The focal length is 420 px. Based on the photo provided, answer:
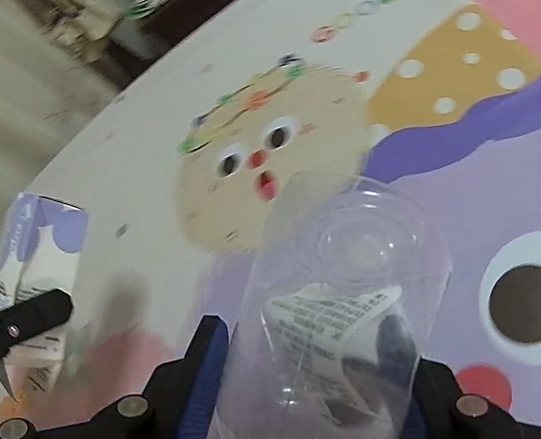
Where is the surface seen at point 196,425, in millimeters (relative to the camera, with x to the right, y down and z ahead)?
(-17, 45, 84)

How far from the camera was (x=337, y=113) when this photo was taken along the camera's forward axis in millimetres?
285

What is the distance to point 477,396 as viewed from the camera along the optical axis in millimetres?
75

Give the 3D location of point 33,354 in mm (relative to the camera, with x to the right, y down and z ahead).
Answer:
(-129, 73, 193)

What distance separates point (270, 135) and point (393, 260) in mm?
210

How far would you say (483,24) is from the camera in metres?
0.246

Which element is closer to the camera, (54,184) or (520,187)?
(520,187)

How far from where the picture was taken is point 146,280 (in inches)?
12.95

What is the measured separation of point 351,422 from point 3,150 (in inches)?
32.77

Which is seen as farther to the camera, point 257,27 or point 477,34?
point 257,27

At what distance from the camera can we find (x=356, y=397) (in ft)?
0.313

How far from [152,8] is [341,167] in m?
1.032

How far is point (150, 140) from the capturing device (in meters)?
0.411

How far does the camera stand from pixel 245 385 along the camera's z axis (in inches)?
4.06

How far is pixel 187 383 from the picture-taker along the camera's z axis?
8.8cm

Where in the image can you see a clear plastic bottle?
(335, 331)

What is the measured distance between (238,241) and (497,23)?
23.8 cm

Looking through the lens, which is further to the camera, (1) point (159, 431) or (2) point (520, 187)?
(2) point (520, 187)
